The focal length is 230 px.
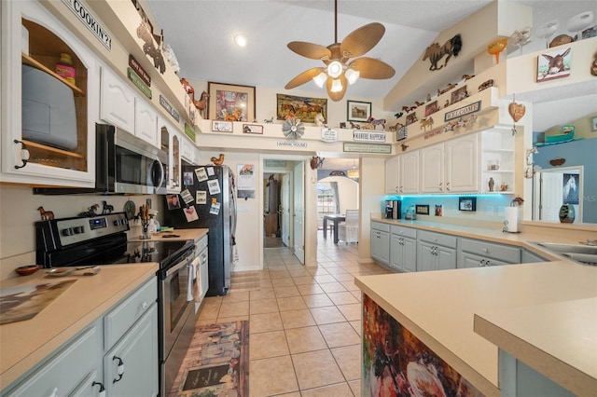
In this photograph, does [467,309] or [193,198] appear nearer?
[467,309]

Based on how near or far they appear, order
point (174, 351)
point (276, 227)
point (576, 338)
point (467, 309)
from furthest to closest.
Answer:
point (276, 227) → point (174, 351) → point (467, 309) → point (576, 338)

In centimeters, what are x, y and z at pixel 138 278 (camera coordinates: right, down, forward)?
(-82, 41, 116)

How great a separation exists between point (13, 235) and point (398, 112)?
17.2ft

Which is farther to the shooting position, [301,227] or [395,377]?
[301,227]

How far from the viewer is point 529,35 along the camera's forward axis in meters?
2.31

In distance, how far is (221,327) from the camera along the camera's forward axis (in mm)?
2289

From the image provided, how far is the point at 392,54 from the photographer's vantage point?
11.7ft

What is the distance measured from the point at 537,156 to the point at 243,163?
19.1 ft

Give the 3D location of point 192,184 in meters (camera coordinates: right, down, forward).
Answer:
(-1.37, -0.19, 2.93)

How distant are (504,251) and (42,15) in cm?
355

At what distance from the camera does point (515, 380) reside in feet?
1.42

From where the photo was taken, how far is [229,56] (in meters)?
3.34

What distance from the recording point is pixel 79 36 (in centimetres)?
114

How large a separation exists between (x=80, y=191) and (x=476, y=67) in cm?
420

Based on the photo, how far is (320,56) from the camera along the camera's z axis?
1.96m

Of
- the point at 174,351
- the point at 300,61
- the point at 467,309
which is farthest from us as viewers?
the point at 300,61

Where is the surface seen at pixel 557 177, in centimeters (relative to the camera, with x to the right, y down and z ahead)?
(469, -38, 410)

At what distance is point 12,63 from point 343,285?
354 centimetres

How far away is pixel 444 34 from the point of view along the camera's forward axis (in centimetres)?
325

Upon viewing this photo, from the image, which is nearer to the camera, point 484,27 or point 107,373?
point 107,373

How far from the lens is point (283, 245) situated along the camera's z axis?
20.0 ft

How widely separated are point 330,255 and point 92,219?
14.1 ft
